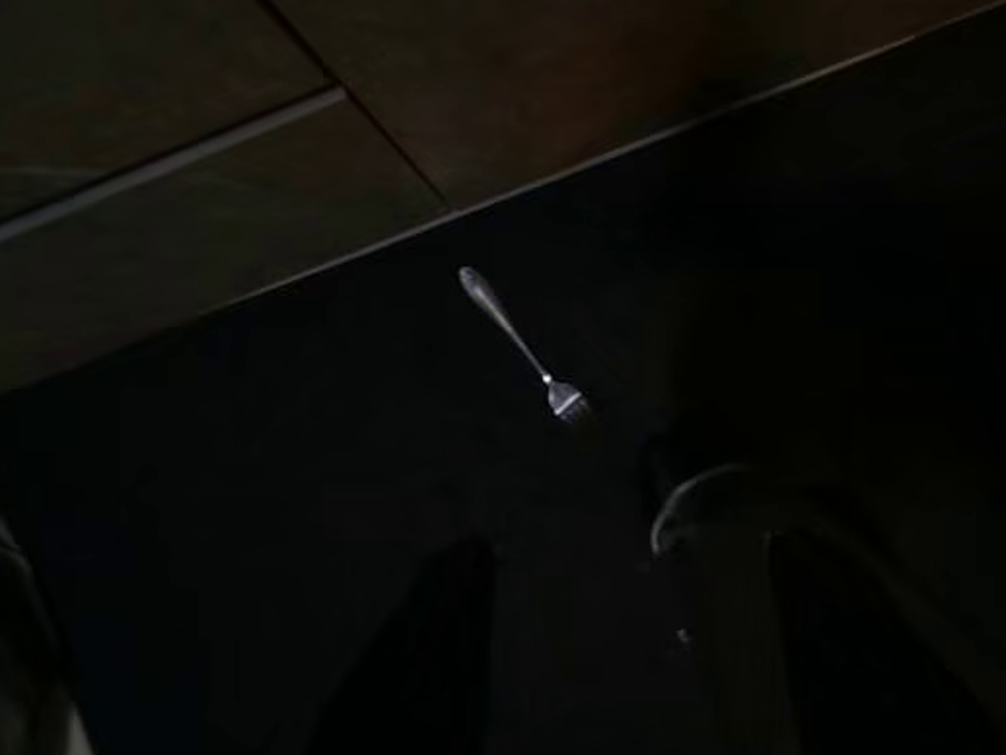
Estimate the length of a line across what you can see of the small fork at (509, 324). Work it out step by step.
Real size ~ 15.3 cm
Edge pixels: (466, 267), (581, 421)
Size in the image = sqrt((581 - 466)**2 + (421 - 267)**2) = 192 px
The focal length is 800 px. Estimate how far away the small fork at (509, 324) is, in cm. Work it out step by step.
Distance from the camera = focal length * real size / size in the image = 800 * 15.3 / 192 = 63.8 cm
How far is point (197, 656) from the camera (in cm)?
68.1
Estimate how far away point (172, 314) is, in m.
0.568
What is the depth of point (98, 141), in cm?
28.7
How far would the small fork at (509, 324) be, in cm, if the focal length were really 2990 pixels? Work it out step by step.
Distance from the camera = focal length * real size / size in the image = 2990 * 15.3 / 192 = 238.3 cm
